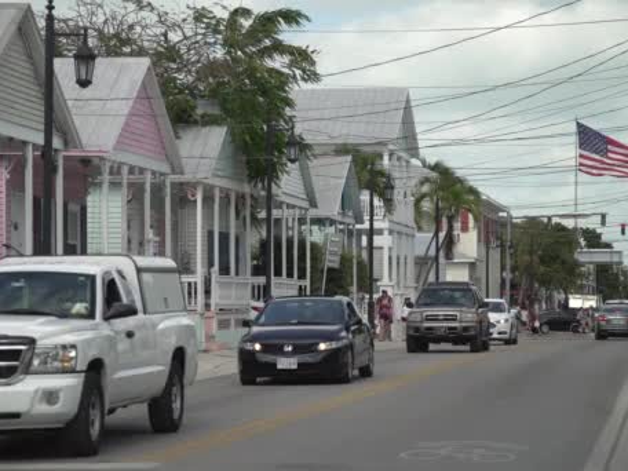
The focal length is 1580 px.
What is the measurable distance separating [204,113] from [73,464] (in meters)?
38.1

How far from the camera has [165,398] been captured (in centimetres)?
1765

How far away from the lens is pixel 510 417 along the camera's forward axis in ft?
66.1

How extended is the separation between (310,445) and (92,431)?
2469 mm

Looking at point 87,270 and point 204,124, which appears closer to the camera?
point 87,270

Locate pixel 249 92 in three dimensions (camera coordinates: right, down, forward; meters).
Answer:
(-2.08, -4.62, 51.09)

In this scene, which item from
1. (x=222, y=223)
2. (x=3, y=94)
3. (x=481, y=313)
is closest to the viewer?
(x=3, y=94)

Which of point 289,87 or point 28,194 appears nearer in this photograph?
point 28,194

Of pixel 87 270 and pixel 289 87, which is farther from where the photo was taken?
pixel 289 87

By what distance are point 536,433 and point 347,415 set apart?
124 inches

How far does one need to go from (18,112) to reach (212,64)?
76.1ft

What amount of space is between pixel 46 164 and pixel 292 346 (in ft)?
17.2

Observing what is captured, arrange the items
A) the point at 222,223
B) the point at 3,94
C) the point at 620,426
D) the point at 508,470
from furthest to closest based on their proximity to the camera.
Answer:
the point at 222,223
the point at 3,94
the point at 620,426
the point at 508,470

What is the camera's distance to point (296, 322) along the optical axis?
27.7 m

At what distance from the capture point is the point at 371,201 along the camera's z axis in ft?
188

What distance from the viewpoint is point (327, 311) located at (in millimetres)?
27952

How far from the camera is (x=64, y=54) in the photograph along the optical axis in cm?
5810

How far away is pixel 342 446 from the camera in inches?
638

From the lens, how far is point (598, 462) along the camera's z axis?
15.1m

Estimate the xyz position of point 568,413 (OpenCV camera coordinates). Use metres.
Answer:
(3.36, 2.36, 20.95)

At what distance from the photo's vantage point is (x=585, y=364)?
35692 mm

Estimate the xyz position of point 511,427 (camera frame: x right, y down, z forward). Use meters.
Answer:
(2.34, 2.27, 18.70)

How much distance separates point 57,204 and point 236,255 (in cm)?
1717
